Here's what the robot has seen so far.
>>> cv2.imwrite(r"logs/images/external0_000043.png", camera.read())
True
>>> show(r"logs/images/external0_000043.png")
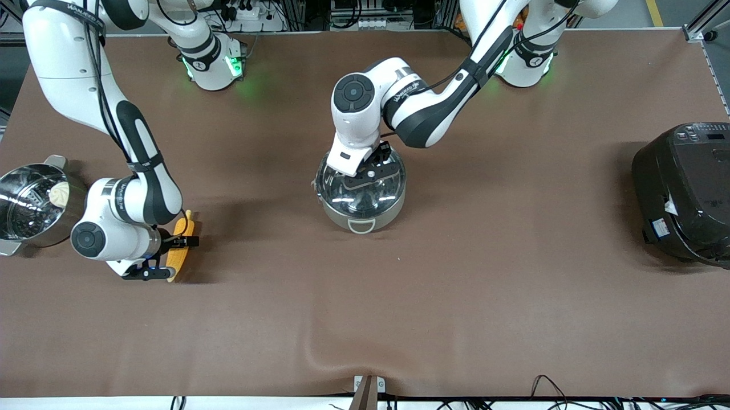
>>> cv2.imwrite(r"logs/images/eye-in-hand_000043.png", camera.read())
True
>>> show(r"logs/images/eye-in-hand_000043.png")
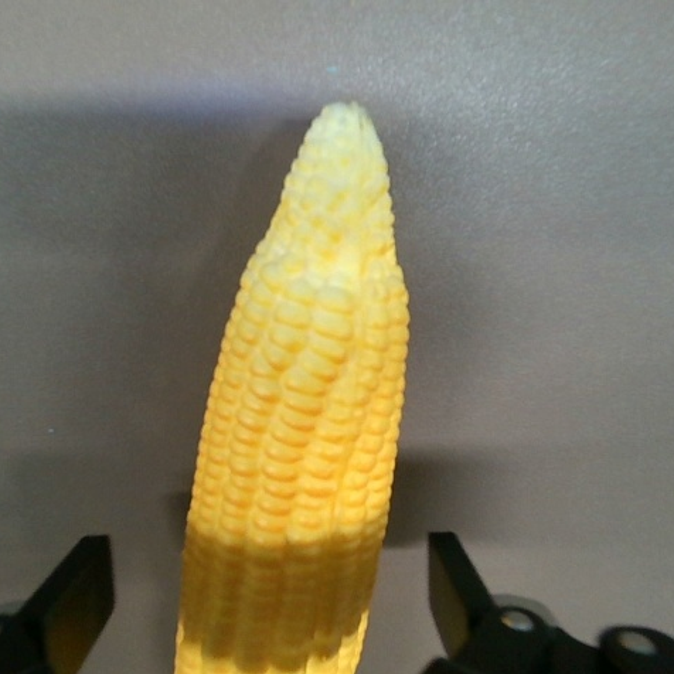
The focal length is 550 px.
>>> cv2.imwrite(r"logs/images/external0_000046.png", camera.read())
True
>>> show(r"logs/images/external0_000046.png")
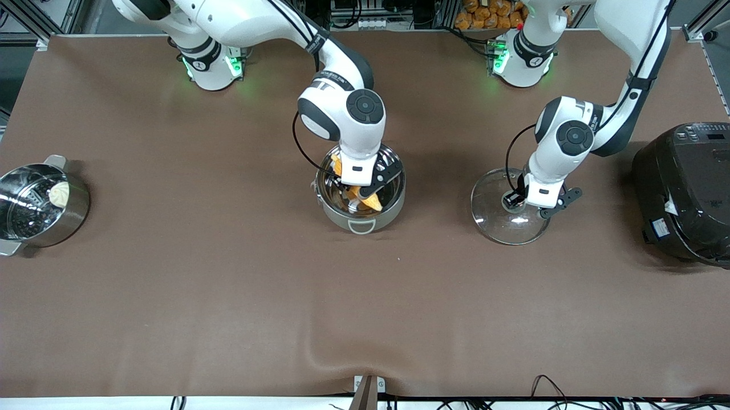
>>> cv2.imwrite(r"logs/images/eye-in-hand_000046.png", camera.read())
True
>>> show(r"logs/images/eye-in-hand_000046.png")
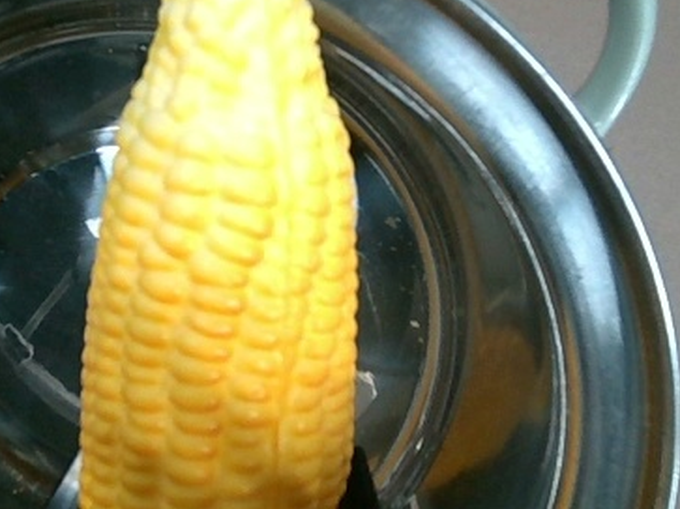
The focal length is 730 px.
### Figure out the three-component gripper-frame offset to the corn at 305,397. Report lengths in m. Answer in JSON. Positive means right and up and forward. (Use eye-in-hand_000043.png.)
{"right_m": 0.01, "up_m": 0.06, "forward_m": -0.06}

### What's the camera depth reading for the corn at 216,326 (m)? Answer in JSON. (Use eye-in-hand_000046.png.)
{"estimate_m": 0.11}

